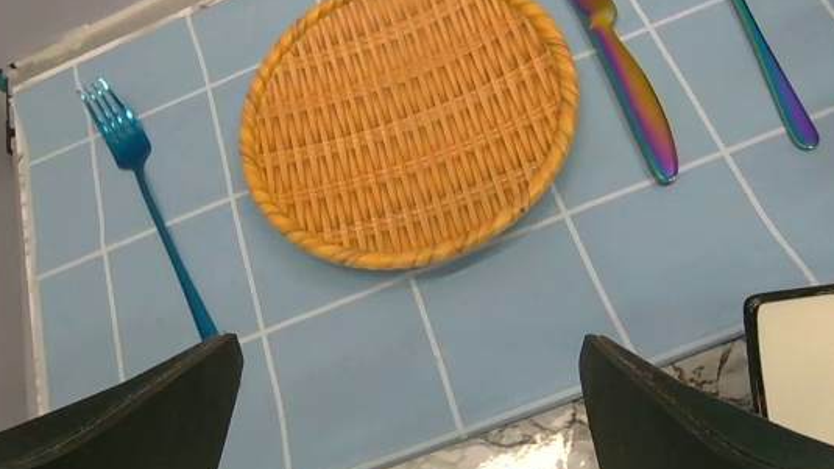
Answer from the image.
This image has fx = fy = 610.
If a wiper moved rightward across the whole photo, which would it pass later, the knife located at (x=636, y=95) or the blue fork located at (x=120, y=126)? The knife.
Which side border of the image, left or right, has more space between it and the spoon located at (x=775, y=74)? Left.
Is the strip of image to the left of the blue fork located at (x=120, y=126) narrower than the strip to its right? Yes.
If you listed the objects in the order a Hebrew reader scans a line, which comes first, the spoon located at (x=775, y=74) or the knife located at (x=636, y=95)? The spoon.
